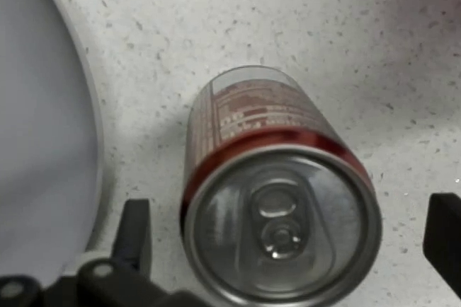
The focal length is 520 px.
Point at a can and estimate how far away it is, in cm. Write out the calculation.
Location: (280, 206)
Edge pixels: (184, 183), (376, 200)
Span in pixels = sqrt((376 - 184)^2 + (200 - 183)^2) = 193 px
Actual span: about 5.2 cm
Distance from the camera = focal length * actual span / span in pixels = 520 * 5.2 / 193 = 14.0 cm
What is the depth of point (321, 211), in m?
0.139
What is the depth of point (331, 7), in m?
0.219
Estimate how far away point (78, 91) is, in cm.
22.3
